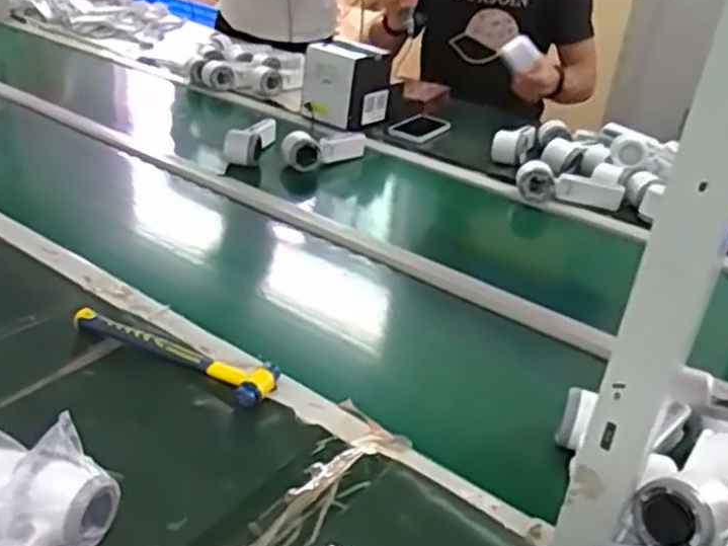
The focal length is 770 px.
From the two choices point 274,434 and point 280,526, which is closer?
point 280,526

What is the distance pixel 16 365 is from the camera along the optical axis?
785 millimetres

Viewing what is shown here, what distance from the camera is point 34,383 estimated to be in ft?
2.50

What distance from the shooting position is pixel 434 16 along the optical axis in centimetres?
184.8

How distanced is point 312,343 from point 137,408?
1.96 m

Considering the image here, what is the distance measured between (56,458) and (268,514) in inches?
7.13

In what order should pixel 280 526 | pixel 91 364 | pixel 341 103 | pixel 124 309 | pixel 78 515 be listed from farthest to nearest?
pixel 341 103
pixel 124 309
pixel 91 364
pixel 280 526
pixel 78 515

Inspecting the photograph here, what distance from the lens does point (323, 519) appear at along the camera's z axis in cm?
63.8

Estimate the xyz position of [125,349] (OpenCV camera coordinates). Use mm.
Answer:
(-261, 84, 817)

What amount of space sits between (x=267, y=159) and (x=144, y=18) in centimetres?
92.7

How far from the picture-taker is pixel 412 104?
1.66 m

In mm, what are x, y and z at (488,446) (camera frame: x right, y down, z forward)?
(319, 454, 2054)

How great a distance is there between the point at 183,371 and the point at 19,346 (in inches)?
7.44

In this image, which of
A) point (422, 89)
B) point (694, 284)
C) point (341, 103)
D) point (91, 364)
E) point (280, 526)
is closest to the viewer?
point (694, 284)

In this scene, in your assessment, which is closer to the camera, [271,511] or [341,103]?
[271,511]

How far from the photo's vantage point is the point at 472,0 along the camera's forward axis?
5.970ft

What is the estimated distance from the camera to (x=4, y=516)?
536 millimetres

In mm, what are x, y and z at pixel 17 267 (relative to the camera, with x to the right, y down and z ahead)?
(-447, -6, 956)

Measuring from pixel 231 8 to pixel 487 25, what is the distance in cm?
73.4

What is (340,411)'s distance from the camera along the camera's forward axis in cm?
77.7

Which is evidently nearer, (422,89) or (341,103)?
(341,103)

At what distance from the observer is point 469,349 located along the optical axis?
2.36 meters

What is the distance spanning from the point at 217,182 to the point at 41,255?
368 millimetres
